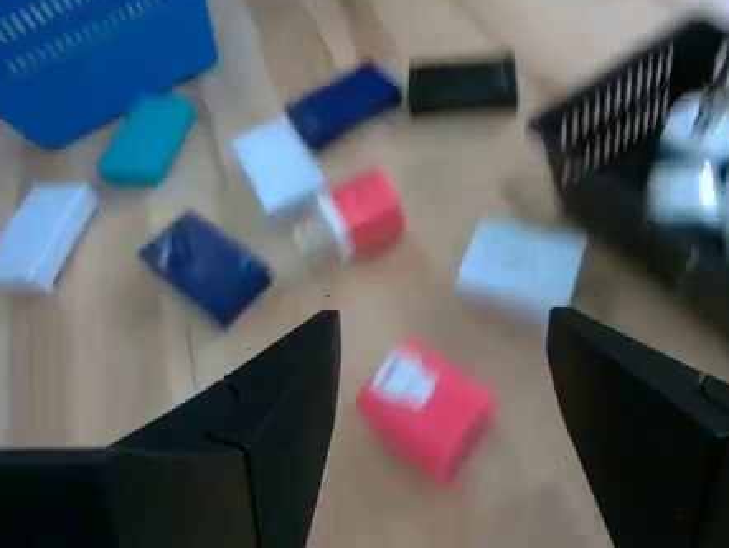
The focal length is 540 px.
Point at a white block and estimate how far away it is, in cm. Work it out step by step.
Position in the image: (22, 266)
Endpoints: (10, 289), (67, 184)
Size in pixels = sqrt((67 - 10)^2 + (289 - 184)^2) = 119 px
True size ≈ 6.4 cm
Distance = focal length * true size / size in pixels = 540 * 6.4 / 119 = 29.0 cm
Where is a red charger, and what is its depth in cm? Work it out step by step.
Position in the image: (426, 406)
Endpoints: (395, 451), (455, 367)
Size in pixels = sqrt((455 - 395)^2 + (451 - 367)^2) = 103 px
True size ≈ 3.6 cm
Distance = focal length * true size / size in pixels = 540 * 3.6 / 103 = 18.9 cm
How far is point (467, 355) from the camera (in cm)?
22.6
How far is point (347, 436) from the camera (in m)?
0.213
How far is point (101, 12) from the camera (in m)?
0.391
